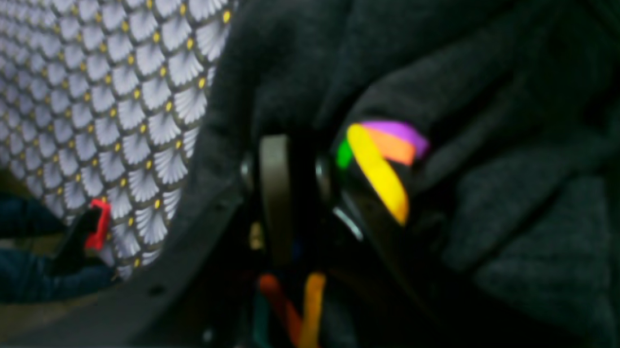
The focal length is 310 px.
| which farther the spot at 381,249 or the spot at 4,136 | The spot at 4,136. |
| distance from the spot at 613,124 to the spot at 142,18 | 25.0 centimetres. |
| camera depth of the spot at 142,18 | 20.8 centimetres. |
